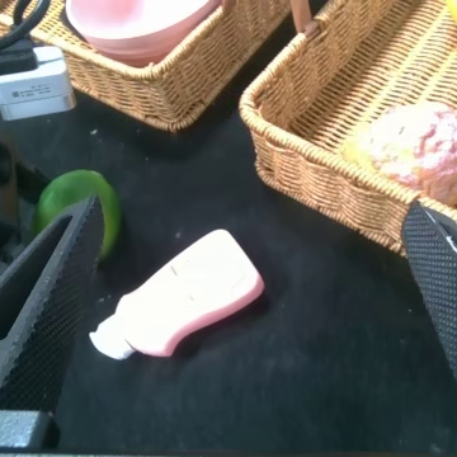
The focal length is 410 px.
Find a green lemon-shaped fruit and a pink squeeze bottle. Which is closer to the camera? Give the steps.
Green lemon-shaped fruit: pixel (78, 185), depth ≈ 29.6 cm
Pink squeeze bottle: pixel (187, 295), depth ≈ 26.3 cm
Depths: 26.3 < 29.6
Closer: pink squeeze bottle
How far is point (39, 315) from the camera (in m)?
0.08
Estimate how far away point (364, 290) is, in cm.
26.3
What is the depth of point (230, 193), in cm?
32.6
